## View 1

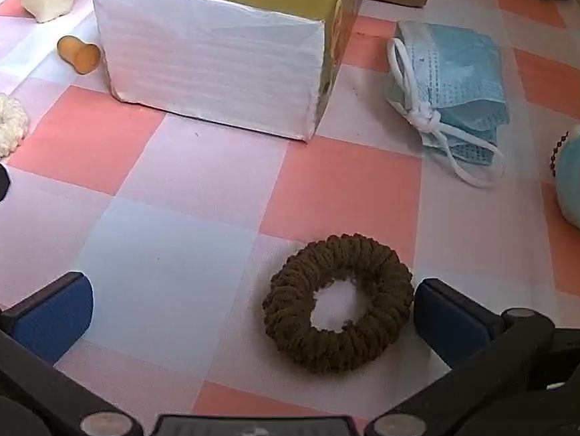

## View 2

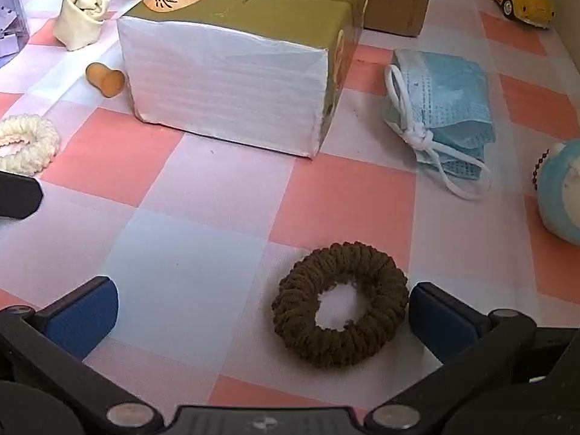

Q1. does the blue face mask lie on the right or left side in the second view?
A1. Right.

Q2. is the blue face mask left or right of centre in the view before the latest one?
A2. Right.

